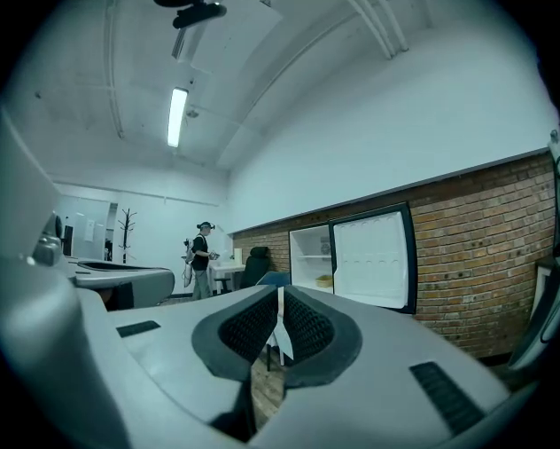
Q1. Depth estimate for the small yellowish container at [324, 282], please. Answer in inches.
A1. around 34.8 in

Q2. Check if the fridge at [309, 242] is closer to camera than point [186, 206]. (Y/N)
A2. Y

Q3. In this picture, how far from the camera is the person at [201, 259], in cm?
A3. around 214.7 cm

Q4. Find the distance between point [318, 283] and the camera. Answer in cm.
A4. around 92.0 cm

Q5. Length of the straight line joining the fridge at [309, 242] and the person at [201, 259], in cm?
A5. around 196.6 cm

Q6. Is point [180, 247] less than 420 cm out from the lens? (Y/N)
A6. Y

